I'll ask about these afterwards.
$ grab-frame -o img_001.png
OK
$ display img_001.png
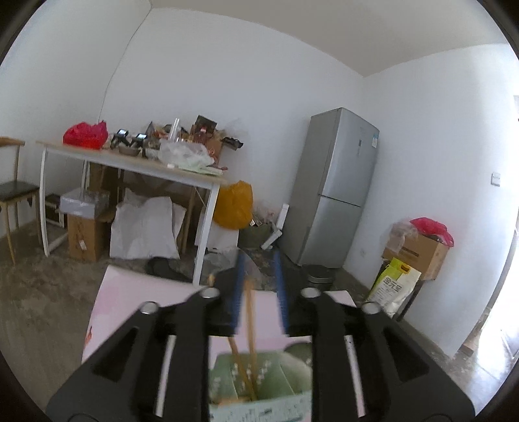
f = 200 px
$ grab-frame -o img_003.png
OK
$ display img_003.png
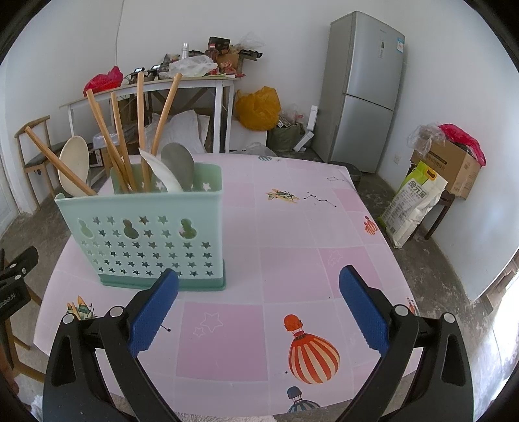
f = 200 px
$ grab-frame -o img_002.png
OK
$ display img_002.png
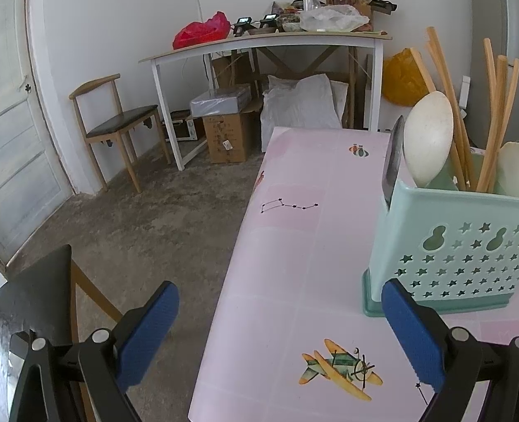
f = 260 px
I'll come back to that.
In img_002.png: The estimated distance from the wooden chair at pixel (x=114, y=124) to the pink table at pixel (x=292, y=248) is one hundred forty centimetres.
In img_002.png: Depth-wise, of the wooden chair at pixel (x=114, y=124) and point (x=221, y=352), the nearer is point (x=221, y=352).
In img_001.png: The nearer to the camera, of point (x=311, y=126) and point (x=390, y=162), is point (x=390, y=162).
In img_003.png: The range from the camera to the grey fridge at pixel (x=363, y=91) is one hundred thirty-three centimetres.
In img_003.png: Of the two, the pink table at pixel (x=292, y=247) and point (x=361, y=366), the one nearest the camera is point (x=361, y=366).
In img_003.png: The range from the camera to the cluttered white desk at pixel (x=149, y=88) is seventy-eight centimetres.
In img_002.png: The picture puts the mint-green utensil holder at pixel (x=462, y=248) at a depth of fourteen centimetres.
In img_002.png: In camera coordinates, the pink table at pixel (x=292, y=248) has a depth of twenty-nine centimetres.
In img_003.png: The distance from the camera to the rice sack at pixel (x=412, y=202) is ninety centimetres.
